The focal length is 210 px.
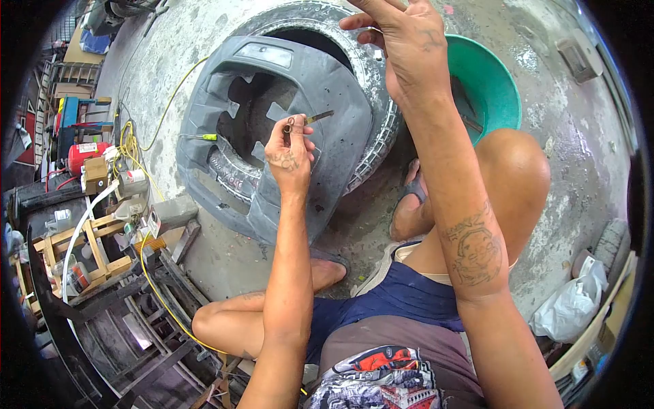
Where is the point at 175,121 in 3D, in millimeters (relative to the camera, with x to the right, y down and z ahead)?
(-790, -433, 839)

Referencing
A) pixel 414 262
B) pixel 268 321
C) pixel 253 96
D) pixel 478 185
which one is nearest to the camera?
pixel 478 185

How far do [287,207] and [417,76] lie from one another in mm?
257

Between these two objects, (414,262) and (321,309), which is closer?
(414,262)

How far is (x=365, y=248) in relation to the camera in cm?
68.6

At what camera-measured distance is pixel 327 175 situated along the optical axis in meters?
0.41

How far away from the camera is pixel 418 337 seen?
10.68 inches

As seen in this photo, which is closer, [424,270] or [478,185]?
[478,185]

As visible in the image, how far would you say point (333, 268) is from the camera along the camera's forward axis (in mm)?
645

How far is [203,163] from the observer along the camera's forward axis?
0.53m

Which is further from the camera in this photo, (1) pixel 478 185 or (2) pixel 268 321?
(2) pixel 268 321

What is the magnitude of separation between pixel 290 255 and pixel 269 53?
0.41m

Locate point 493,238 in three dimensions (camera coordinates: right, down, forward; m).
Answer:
(0.171, 0.035, 0.158)

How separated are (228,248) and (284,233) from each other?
0.69 metres

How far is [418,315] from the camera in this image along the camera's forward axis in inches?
12.00

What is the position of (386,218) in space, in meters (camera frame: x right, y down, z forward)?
(0.195, 0.049, 0.643)

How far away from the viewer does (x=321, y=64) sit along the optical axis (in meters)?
0.33

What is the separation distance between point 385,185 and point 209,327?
2.071 ft

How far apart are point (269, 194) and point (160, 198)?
1036 mm

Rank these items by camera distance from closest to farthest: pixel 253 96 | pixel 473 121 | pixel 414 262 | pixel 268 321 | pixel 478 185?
pixel 478 185 → pixel 268 321 → pixel 414 262 → pixel 473 121 → pixel 253 96

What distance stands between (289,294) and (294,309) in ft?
0.09

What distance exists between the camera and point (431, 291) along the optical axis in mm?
301

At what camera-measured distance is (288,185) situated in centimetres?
32.2
